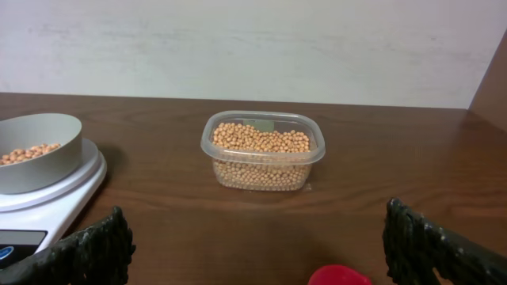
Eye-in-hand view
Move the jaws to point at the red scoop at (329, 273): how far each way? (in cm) 6.8 to the right; 12.5 down
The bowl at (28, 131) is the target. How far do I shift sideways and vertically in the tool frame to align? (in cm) 29.1 to the left; 5.4 down
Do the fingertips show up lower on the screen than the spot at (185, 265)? no
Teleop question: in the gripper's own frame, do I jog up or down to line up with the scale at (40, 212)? down
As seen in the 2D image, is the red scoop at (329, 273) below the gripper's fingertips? yes
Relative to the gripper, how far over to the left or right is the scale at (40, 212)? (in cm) 22.9 to the left
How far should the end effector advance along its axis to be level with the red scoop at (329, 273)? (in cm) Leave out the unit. 8.2
